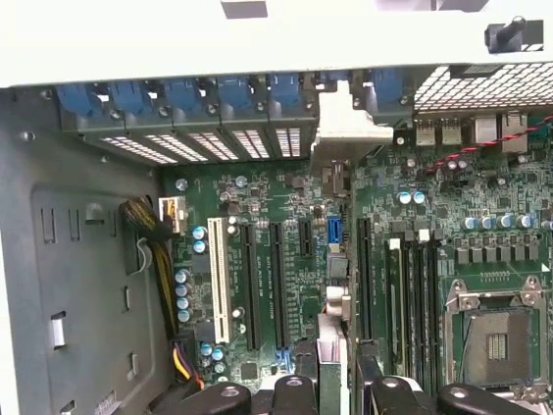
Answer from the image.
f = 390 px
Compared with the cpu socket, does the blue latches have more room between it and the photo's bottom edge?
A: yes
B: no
A

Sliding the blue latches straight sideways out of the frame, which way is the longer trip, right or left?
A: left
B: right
B

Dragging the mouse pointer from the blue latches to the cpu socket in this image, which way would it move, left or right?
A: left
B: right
B

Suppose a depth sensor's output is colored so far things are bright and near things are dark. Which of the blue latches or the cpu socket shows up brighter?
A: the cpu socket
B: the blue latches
A

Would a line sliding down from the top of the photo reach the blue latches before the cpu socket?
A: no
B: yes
B

